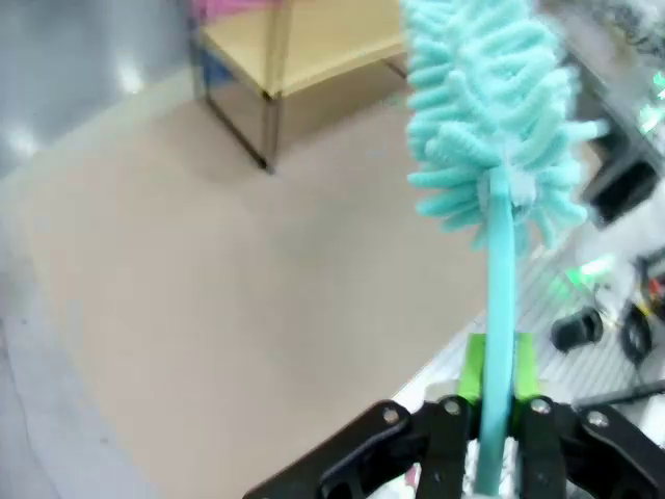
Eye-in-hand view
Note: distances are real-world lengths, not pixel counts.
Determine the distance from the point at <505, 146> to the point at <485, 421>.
110 millimeters
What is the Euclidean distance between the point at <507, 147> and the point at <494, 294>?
65 millimeters
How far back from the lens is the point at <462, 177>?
153 millimeters
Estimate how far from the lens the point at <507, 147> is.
143 millimeters
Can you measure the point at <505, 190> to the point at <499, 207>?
8 millimeters
